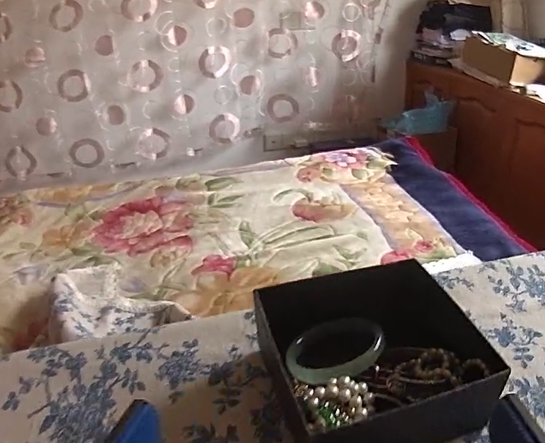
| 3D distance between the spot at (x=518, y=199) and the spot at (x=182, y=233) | 126 centimeters |
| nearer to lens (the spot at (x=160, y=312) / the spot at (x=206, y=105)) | the spot at (x=160, y=312) |
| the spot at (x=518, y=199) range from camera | 155 centimeters |
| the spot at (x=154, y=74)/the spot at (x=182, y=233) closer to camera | the spot at (x=182, y=233) |
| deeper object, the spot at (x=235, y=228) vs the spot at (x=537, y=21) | the spot at (x=537, y=21) |
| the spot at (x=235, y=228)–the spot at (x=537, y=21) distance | 175 centimeters |
